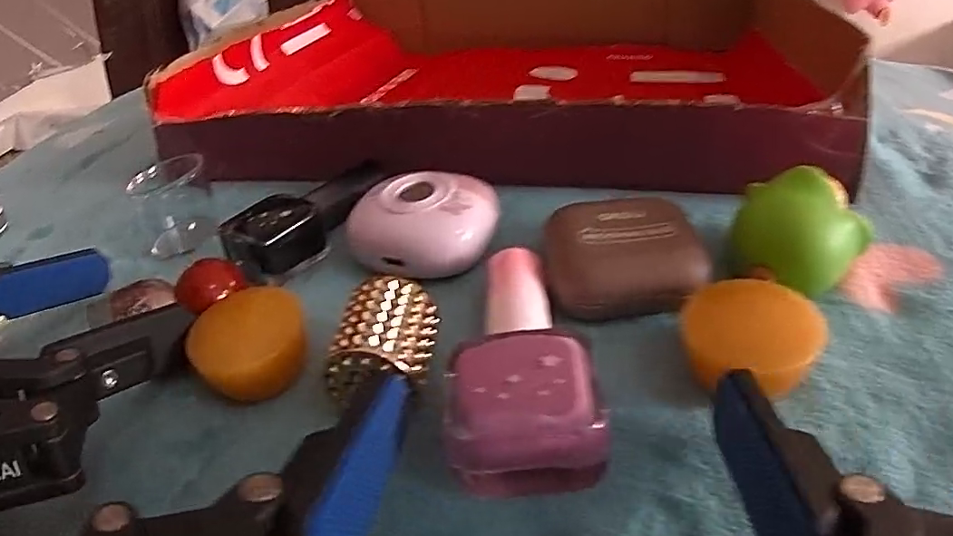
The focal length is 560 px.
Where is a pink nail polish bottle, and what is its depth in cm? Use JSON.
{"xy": [526, 395], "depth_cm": 11.4}
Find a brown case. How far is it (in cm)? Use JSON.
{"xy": [626, 255], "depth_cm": 15.8}
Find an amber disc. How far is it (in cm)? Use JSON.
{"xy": [247, 343], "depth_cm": 13.0}
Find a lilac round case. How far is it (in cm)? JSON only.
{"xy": [422, 223], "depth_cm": 17.4}
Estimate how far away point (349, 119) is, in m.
0.22
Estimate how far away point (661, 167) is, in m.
0.22
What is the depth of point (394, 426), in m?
0.11
